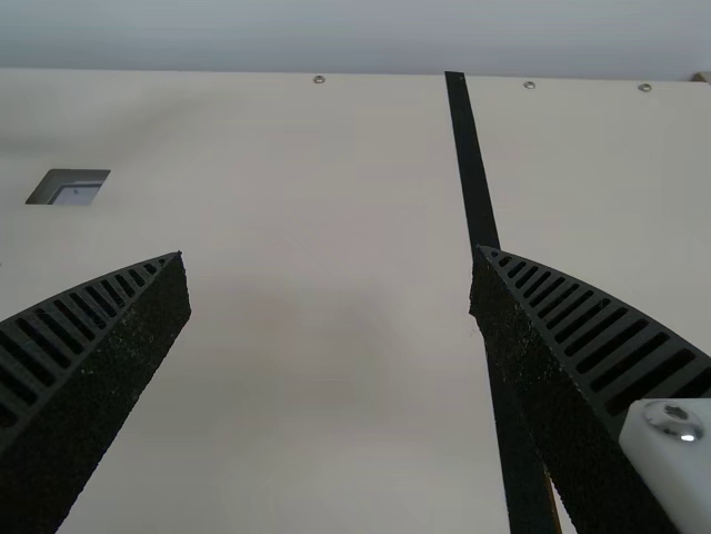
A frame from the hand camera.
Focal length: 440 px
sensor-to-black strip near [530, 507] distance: 243 mm
